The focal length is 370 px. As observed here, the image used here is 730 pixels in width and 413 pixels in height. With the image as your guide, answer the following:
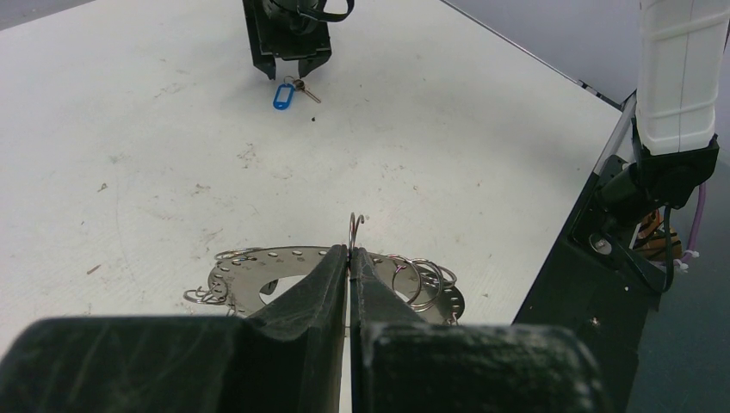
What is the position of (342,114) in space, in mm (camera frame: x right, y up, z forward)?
(-28, 132, 505)

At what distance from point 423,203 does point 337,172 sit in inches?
4.34

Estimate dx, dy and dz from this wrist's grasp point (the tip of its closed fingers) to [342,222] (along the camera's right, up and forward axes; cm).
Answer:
(-1.8, 0.4, 27.0)

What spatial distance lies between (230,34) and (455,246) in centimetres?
44.2

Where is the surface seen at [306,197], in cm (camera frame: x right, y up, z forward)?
(-6.5, 1.6, 42.7)

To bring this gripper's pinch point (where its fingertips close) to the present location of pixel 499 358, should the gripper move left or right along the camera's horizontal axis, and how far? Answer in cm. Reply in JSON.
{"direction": "right", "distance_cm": 1.7}

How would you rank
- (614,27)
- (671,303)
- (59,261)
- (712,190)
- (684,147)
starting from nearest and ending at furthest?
1. (59,261)
2. (684,147)
3. (671,303)
4. (712,190)
5. (614,27)

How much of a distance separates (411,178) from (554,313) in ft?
0.737

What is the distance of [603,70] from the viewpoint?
2.200 feet

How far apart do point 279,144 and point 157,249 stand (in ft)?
0.598

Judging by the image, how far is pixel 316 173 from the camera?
1.465ft

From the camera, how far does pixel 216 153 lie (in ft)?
1.424

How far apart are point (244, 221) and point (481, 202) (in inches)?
11.35

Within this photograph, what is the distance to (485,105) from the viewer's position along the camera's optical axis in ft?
1.881

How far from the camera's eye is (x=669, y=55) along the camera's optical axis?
0.316 meters

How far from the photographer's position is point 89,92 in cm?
44.4

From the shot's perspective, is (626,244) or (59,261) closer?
(59,261)

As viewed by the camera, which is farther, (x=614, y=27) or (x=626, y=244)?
(x=614, y=27)

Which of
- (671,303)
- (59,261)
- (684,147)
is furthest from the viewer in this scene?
(671,303)

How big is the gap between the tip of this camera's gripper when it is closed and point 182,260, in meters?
0.276

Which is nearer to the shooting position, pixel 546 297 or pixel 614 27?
pixel 546 297

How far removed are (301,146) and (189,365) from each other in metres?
0.446

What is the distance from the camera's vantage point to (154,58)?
1.615 feet

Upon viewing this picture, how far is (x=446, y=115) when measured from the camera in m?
0.544

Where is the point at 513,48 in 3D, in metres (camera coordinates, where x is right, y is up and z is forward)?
(0.274, 0.295, 0.671)

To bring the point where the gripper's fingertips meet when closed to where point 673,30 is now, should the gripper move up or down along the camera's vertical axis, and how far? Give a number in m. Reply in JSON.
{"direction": "up", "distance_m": 0.164}

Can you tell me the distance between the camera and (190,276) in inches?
14.05
